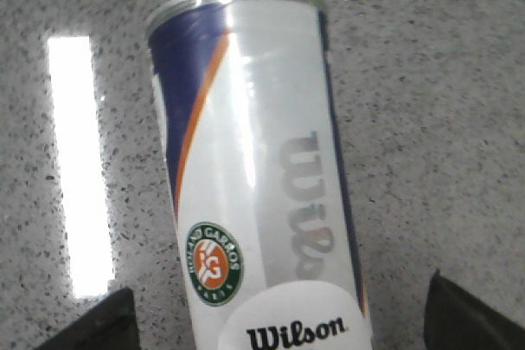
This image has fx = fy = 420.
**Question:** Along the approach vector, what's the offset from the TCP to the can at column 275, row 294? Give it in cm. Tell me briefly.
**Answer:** Roughly 3 cm ahead of the tips.

